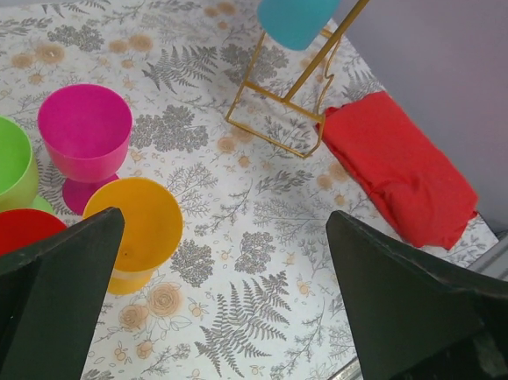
length of the red cloth:
31 cm
